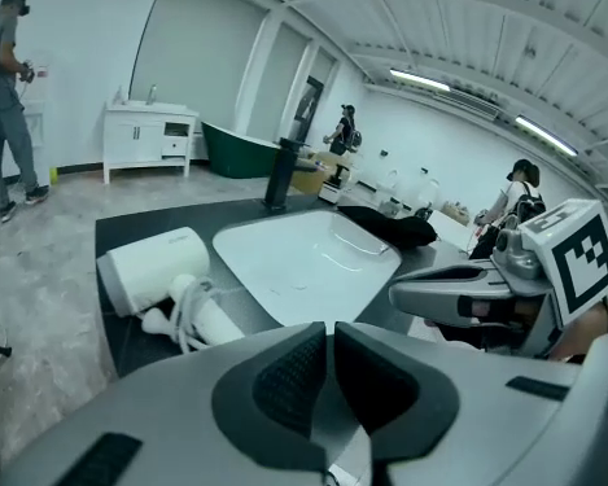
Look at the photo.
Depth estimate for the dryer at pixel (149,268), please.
About 18cm
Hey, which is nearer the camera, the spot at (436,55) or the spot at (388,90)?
The spot at (436,55)
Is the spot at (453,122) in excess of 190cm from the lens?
Yes
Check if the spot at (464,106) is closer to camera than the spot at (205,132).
No
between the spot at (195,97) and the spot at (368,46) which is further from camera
The spot at (368,46)
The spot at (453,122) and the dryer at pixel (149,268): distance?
About 529cm
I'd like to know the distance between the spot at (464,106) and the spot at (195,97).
About 475cm
